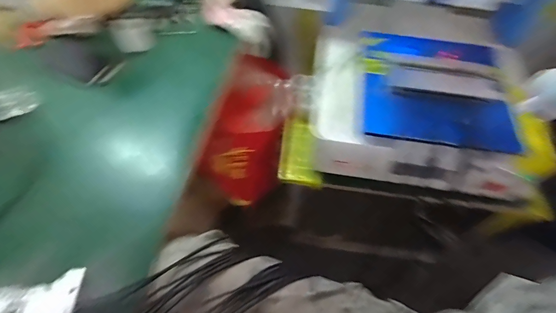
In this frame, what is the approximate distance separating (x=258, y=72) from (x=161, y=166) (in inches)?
14.11

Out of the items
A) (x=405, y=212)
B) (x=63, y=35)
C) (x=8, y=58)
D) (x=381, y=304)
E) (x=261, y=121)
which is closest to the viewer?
(x=381, y=304)

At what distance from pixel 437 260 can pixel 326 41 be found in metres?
0.831

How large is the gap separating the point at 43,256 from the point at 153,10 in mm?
549

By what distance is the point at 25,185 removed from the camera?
56.2cm

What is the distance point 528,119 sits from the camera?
60.3 centimetres

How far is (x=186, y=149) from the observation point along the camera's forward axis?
0.679 meters

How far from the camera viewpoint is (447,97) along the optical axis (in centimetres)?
64.2

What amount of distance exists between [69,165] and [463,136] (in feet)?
2.358

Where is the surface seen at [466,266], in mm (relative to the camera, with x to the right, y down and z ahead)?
(626, 365, 1102)

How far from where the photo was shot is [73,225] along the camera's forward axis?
1.948 feet

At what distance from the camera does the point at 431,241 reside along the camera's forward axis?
1.112m

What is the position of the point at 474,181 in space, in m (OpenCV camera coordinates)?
(0.405, 0.051, 0.683)

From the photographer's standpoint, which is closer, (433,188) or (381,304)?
(381,304)

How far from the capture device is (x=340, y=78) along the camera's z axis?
716mm

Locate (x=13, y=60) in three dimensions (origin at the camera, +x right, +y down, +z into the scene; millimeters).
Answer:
(-460, -167, 575)

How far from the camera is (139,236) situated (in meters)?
0.641

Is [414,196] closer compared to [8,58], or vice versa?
[8,58]

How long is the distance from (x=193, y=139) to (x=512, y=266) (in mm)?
1076

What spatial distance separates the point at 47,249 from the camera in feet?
1.835

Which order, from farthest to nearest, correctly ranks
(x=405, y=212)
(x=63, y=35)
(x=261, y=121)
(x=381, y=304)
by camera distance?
(x=405, y=212) > (x=261, y=121) > (x=63, y=35) > (x=381, y=304)

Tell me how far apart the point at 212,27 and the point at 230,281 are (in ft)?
1.705

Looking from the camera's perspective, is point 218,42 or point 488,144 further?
point 218,42
